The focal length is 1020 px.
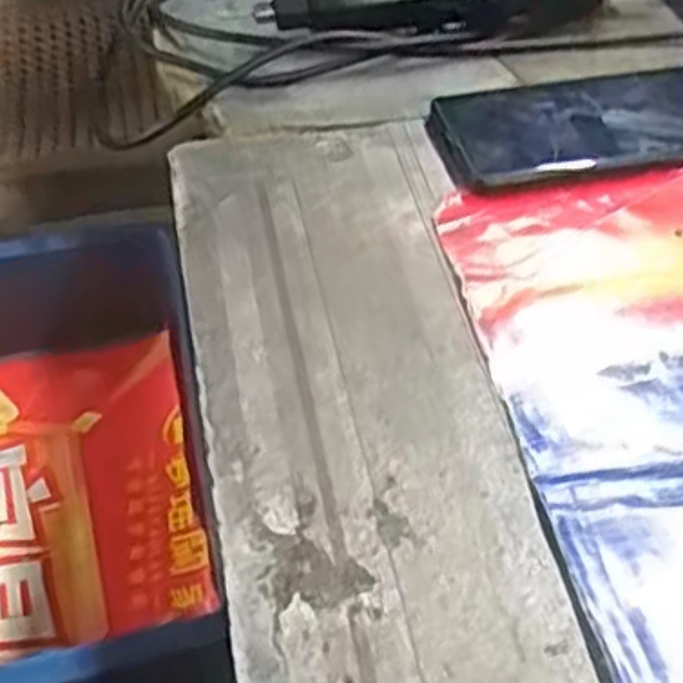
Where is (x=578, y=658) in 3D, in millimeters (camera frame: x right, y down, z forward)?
(68, 91, 290)

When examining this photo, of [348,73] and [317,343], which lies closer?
[317,343]

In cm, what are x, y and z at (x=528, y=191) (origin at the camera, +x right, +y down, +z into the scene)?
(8.3, -6.7, 45.0)

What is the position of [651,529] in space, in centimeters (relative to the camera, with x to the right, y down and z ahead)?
(9.9, 6.0, 32.0)

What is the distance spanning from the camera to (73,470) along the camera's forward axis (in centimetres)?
56.4

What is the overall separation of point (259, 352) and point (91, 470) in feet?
0.717

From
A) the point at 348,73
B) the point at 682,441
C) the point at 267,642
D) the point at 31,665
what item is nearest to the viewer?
the point at 267,642

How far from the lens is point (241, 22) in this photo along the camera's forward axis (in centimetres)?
54.1

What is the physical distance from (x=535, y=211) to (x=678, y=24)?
8.00 inches

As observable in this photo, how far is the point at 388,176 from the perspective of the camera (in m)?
0.457

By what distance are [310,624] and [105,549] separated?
0.819ft

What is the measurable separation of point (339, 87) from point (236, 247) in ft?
0.440

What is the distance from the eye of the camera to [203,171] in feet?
1.524

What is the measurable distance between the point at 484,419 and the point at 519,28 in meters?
0.285

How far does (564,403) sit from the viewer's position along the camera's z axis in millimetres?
362

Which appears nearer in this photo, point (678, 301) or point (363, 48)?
point (678, 301)

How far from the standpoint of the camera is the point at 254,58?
0.527 m

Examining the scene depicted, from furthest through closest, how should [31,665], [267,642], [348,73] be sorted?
1. [348,73]
2. [31,665]
3. [267,642]

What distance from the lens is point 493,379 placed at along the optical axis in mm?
369

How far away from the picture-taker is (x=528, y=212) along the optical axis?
1.449 ft

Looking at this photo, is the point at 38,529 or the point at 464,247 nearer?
the point at 464,247

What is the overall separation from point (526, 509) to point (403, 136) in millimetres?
219

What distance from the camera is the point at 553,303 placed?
1.317 feet
